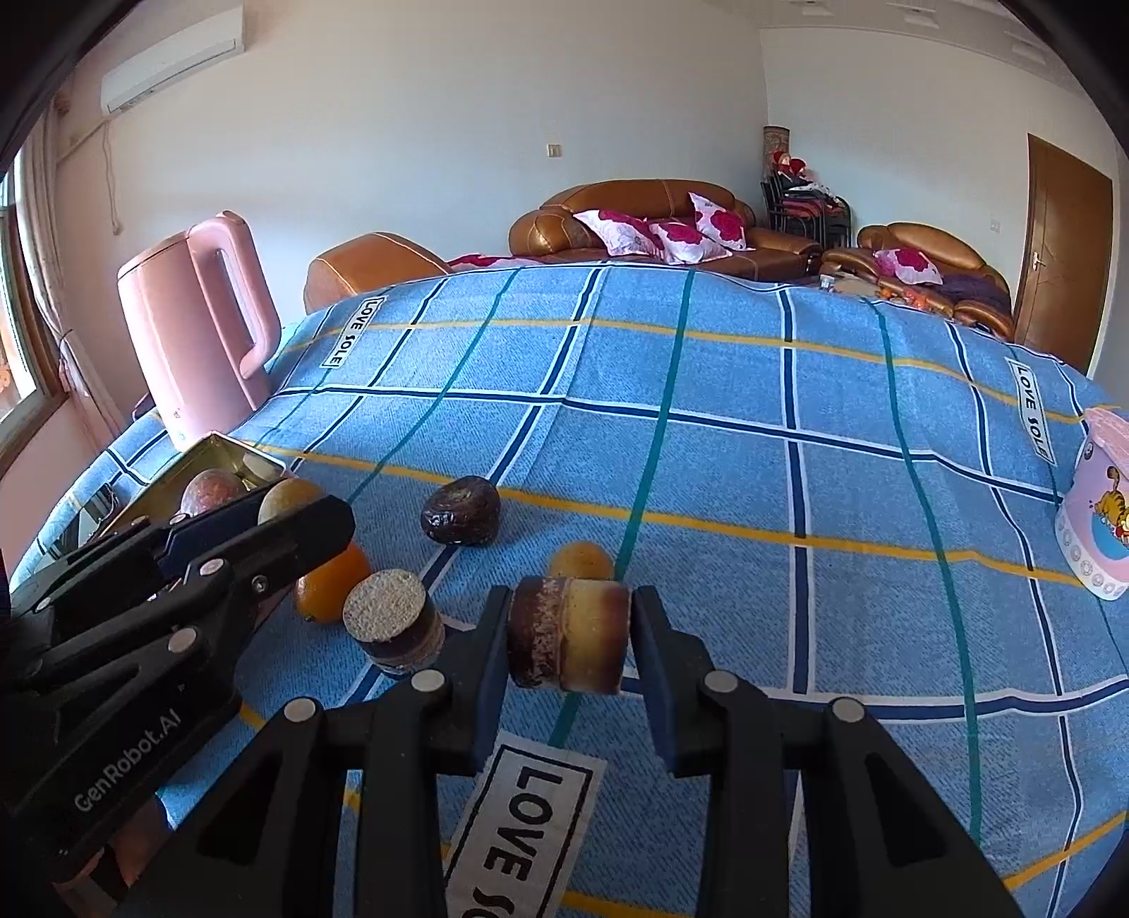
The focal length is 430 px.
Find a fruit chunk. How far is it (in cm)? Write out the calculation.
Position in the image: (460, 514)
Edges: (459, 544), (462, 477)
Apparent size = sqrt((462 - 459)^2 + (544 - 477)^2) = 67 px
Actual size ≈ 3.1 cm
Depth = focal length * actual size / apparent size = 430 * 3.1 / 67 = 19.9 cm
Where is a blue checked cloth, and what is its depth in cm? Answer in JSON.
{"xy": [832, 495], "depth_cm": 19.0}
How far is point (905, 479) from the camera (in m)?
0.189
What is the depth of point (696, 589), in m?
0.164
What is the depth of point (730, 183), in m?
2.874
